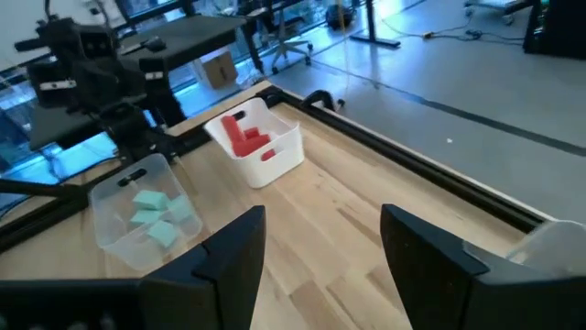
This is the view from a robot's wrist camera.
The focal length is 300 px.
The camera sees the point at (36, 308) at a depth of 3.6 centimeters.
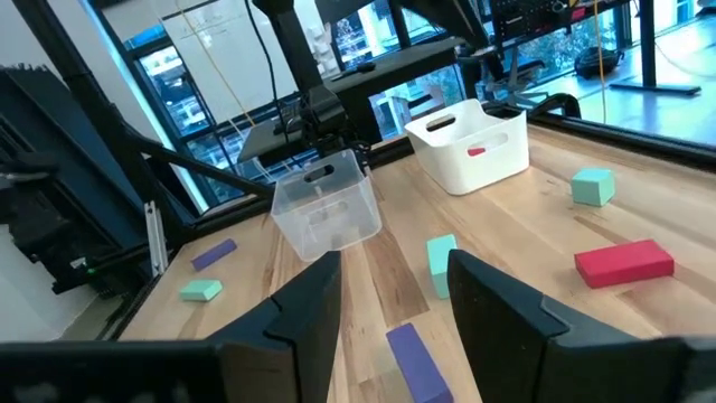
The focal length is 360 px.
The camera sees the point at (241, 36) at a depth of 262.6 centimeters.
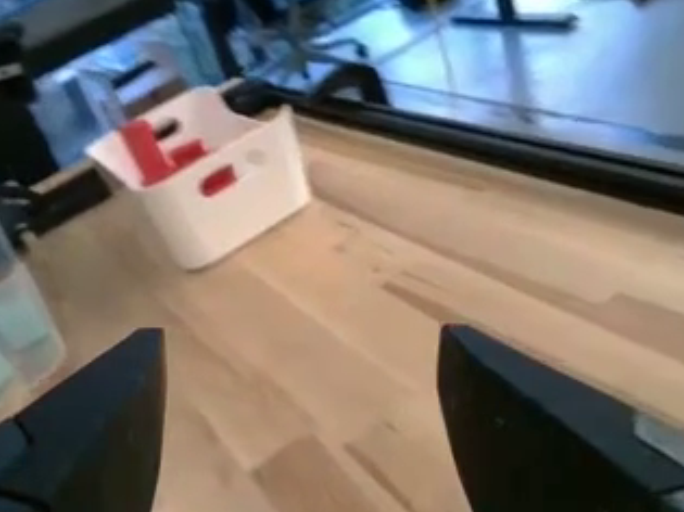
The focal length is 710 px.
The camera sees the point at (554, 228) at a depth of 45.4 centimeters.
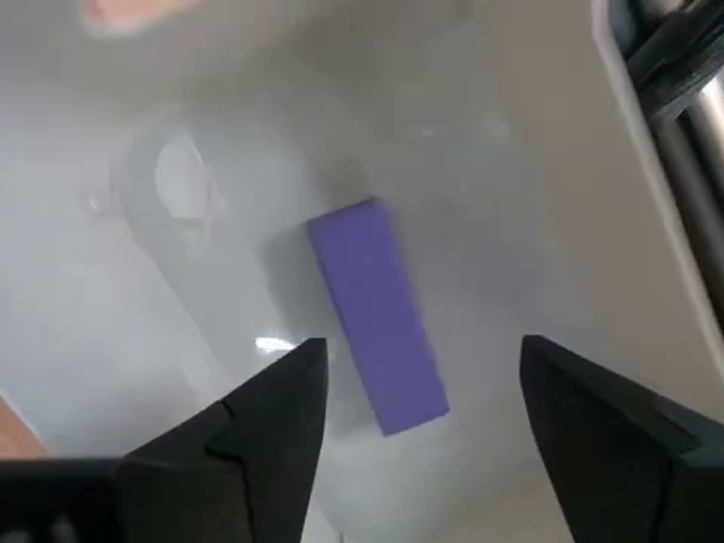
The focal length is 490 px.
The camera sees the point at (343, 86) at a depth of 16.0 centimeters.
